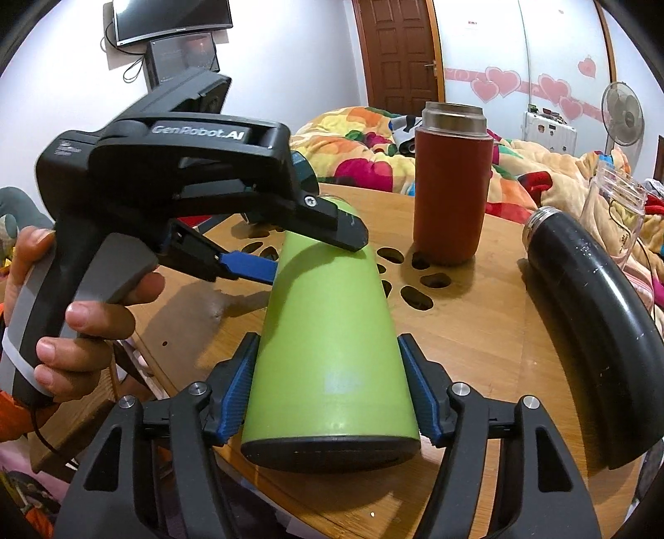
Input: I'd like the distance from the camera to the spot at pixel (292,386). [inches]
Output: Roughly 2.9 in.
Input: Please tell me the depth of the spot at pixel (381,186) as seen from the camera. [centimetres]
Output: Roughly 48.9 cm.
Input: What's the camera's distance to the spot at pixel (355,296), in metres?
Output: Roughly 0.102 m.
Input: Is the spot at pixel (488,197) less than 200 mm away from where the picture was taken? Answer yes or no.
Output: No.
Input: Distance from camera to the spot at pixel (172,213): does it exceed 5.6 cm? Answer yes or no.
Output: Yes.
